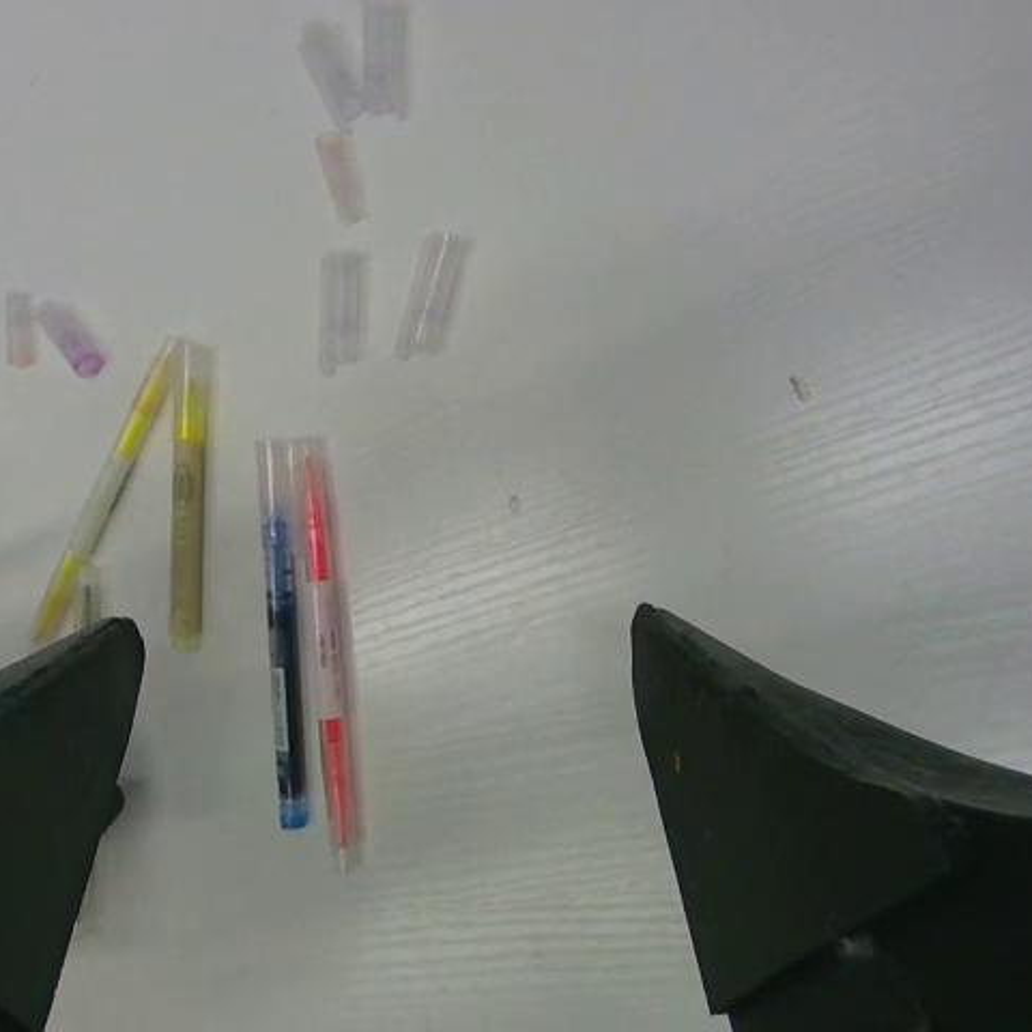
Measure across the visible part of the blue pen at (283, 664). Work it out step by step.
Real size ≈ 14.0 cm
Endpoints: (277, 441), (289, 828)
Size in the image = √((289 - 277)² + (828 - 441)²) = 387 px
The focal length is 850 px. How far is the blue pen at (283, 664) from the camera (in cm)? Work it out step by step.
Depth = focal length × real size / size in the image = 850 × 14.0 / 387 = 30.7 cm
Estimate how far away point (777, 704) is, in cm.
9.9
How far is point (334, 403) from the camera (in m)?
0.309
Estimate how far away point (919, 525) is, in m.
0.227
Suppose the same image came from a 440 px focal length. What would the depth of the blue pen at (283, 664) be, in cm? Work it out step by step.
Depth = focal length × real size / size in the image = 440 × 14.0 / 387 = 15.9 cm
